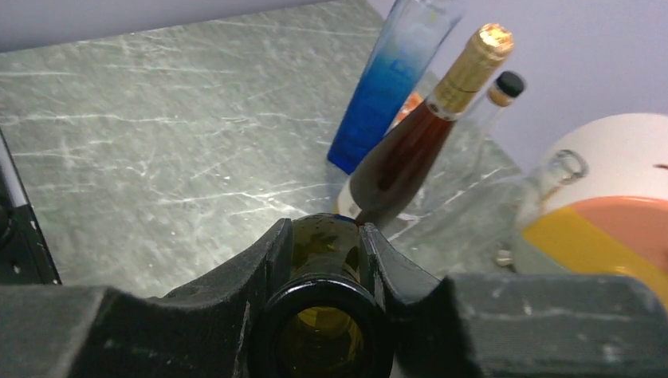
[request] At what distance from the camera does the surface at (421, 275) appear?
[reply] 88 mm.
[request] Of the surface at (194, 38) and the surface at (229, 353), which sits deeper in the scene?
[reply] The surface at (194, 38).
[request] Depth comparison between the surface at (101, 215) and the surface at (166, 94): which is farther?
[reply] The surface at (166, 94).
[request] What distance is there between the surface at (413, 83) and the surface at (658, 123)?
[reply] 317 mm.
[request] Let me know the depth of the surface at (658, 123).
[reply] 411 mm.
[request] I want to know how far the surface at (413, 83) is from the camera.
[reply] 371 mm.
